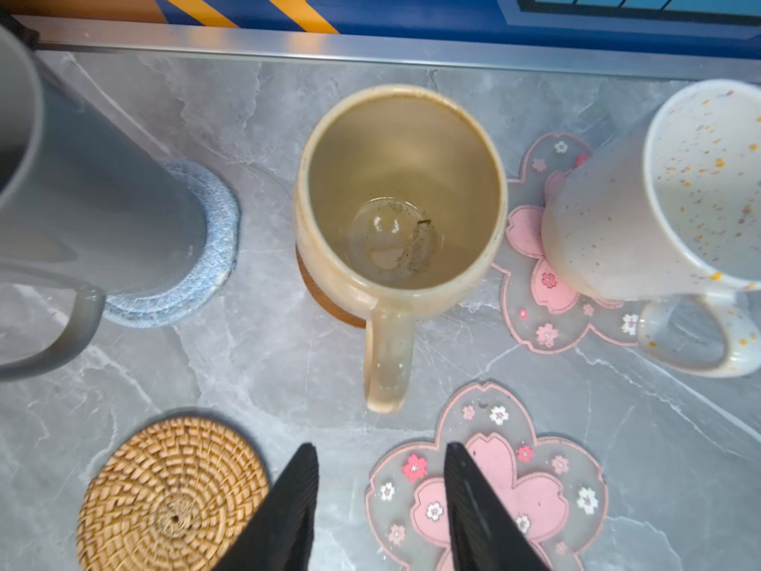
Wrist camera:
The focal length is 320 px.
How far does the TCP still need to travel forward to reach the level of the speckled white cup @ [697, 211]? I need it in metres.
0.128 m
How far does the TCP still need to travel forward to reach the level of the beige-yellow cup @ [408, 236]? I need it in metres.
0.141 m
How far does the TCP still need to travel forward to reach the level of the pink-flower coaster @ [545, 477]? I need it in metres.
0.071 m
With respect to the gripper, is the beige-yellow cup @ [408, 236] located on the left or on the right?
right
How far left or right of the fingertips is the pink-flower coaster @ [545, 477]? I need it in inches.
4.1 in to the right
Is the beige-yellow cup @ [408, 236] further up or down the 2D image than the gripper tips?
up
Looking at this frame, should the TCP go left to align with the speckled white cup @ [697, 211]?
no
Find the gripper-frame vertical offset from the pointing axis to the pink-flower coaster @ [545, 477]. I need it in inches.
4.4 in down
